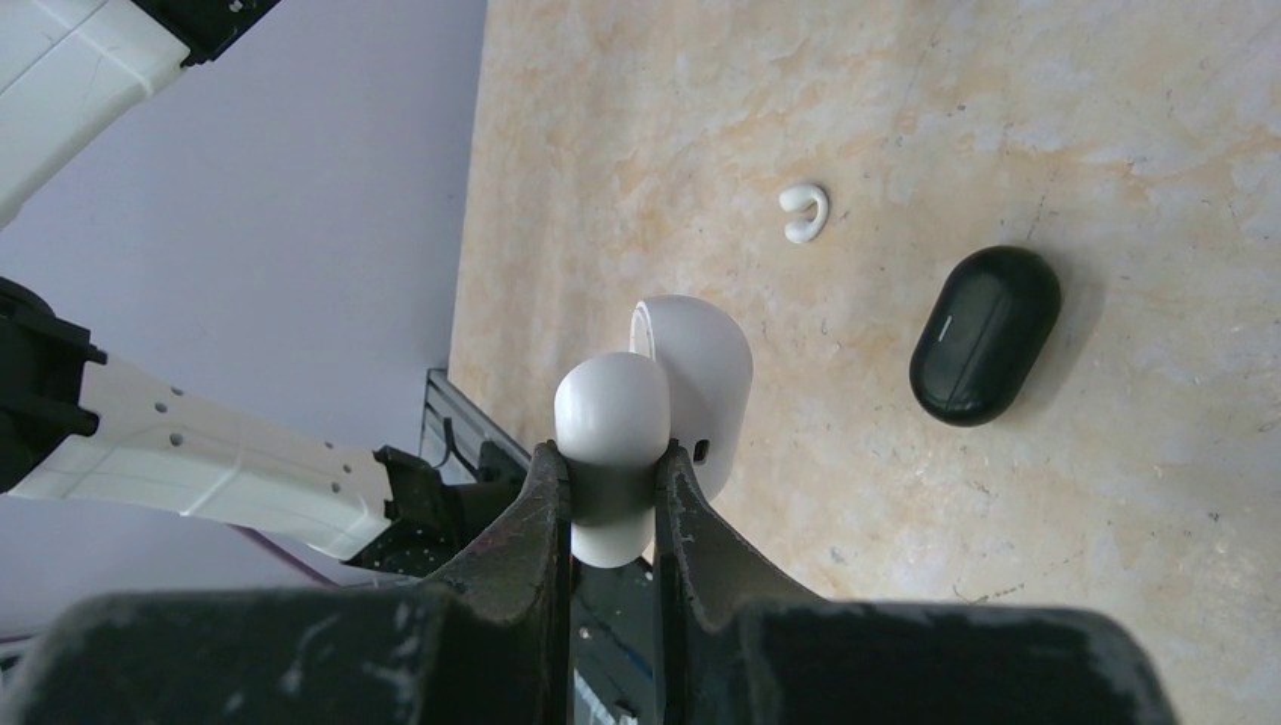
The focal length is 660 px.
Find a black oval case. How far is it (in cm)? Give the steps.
Position in the image: (994, 316)
Opposite edges: (941, 420), (1026, 250)
Apparent size = √((1026 − 941)² + (420 − 250)²) = 190 px
Physical size ≈ 6.6 cm
Distance = focal length × physical size / apparent size = 660 × 6.6 / 190 = 22.9 cm
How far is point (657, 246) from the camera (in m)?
0.422
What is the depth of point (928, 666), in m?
0.032
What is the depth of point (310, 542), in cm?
43.4
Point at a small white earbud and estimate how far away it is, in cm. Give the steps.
Position in the image: (798, 197)
Opposite edges: (801, 184), (810, 241)
Apparent size = √((810 − 801)² + (241 − 184)²) = 58 px
Physical size ≈ 2.7 cm
Distance = focal length × physical size / apparent size = 660 × 2.7 / 58 = 30.7 cm
